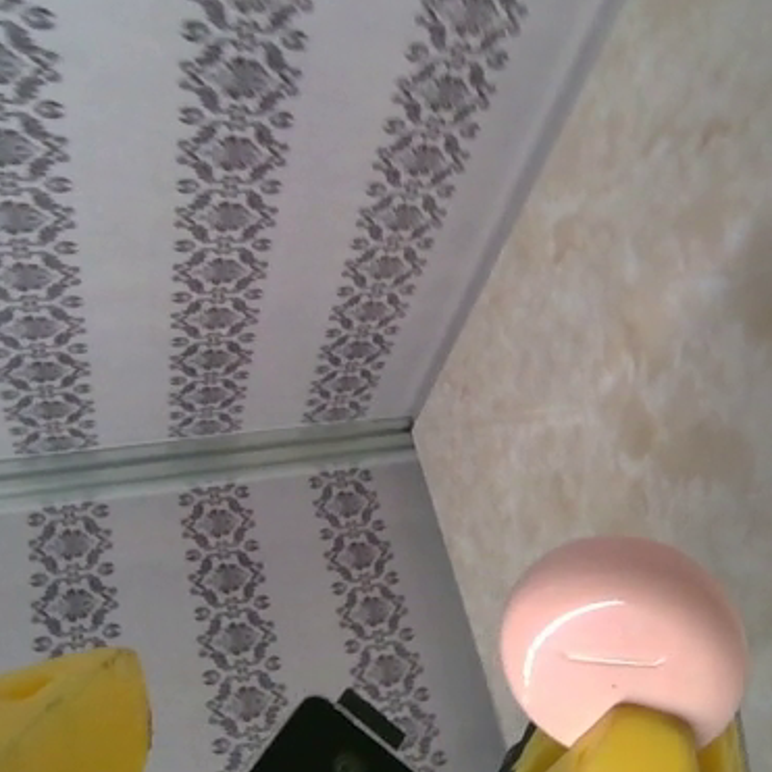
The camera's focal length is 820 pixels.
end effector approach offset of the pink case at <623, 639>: 5 cm
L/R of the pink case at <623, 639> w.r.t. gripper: Right
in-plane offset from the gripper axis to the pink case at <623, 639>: Right by 3 cm, down by 4 cm
